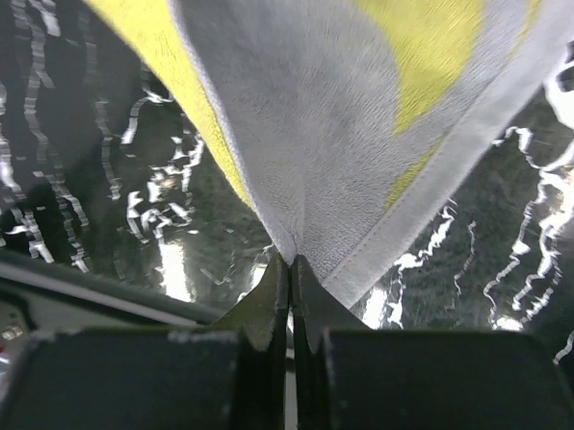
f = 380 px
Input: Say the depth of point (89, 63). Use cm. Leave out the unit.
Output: 21.2
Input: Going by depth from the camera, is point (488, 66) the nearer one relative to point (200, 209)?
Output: Yes
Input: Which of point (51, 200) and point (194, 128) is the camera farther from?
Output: point (51, 200)
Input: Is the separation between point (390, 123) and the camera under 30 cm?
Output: Yes
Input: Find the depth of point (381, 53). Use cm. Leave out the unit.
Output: 16.7
